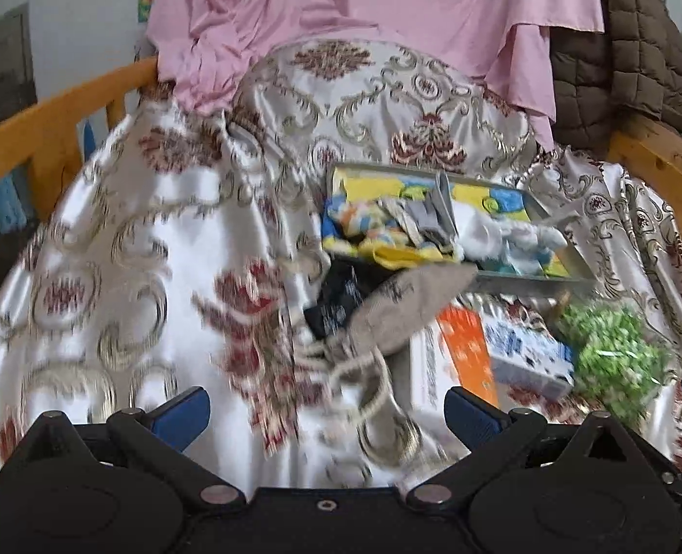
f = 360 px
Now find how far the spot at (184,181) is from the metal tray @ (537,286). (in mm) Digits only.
407
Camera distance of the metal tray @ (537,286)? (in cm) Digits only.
38.1
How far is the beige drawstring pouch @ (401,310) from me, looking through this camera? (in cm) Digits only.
27.1
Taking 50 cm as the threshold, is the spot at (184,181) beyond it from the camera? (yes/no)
No
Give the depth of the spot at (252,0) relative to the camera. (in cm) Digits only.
73.3
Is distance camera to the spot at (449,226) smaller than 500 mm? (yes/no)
Yes
